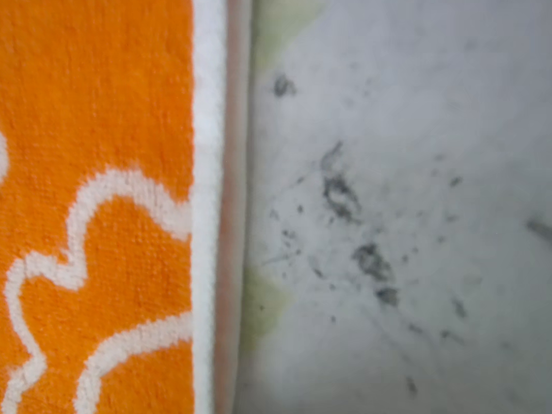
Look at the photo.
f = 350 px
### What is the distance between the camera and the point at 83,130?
It's roughly 7.8 cm from the lens.

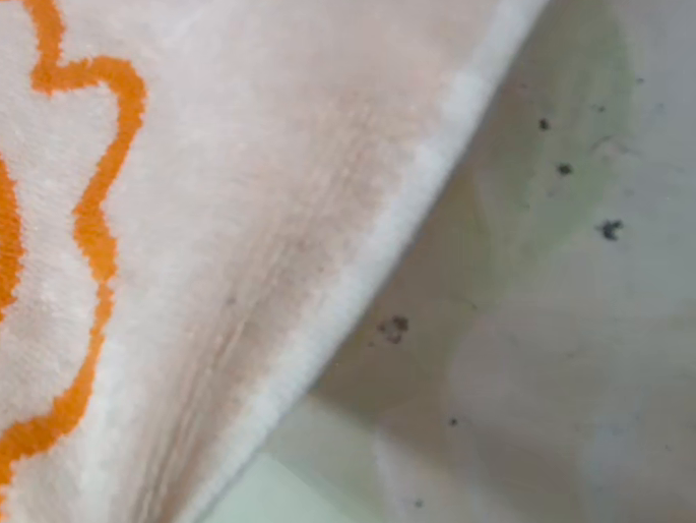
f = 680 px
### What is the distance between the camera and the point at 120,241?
It's roughly 12.4 cm from the lens.

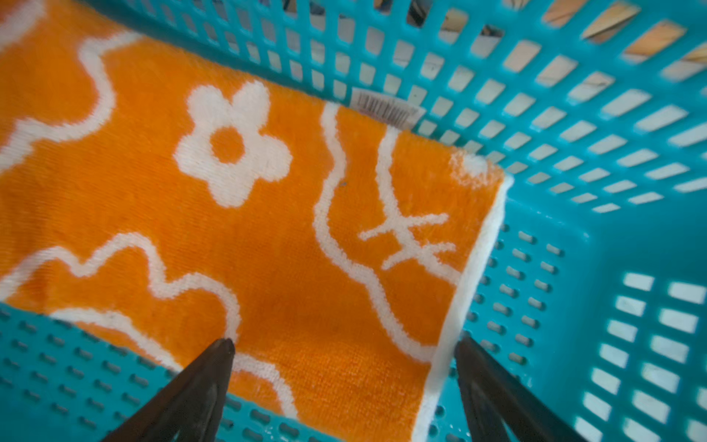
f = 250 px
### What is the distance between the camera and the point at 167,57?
It's roughly 10.7 cm from the lens.

